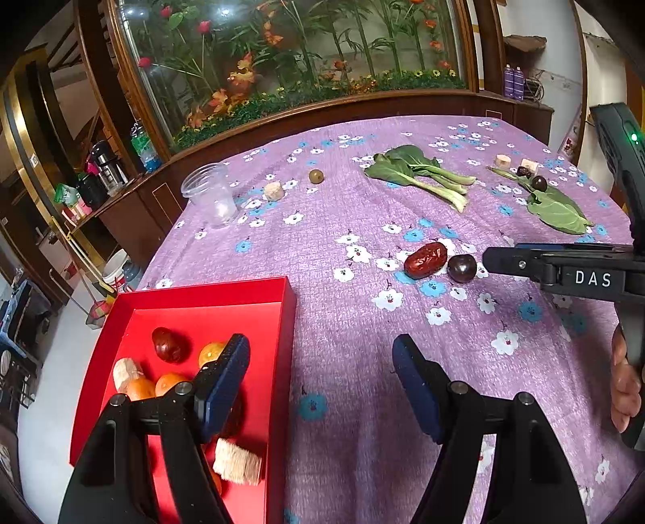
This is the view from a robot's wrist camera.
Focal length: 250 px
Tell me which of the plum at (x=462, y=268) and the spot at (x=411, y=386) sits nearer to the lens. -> the spot at (x=411, y=386)
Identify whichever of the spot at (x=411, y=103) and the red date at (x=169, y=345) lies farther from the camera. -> the spot at (x=411, y=103)
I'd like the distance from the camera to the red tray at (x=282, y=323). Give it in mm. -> about 184 millimeters
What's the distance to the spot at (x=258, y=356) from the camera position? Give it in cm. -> about 19.7 centimeters
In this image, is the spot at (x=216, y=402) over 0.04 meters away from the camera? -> yes
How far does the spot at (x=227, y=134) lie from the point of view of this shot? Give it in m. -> about 1.057 meters
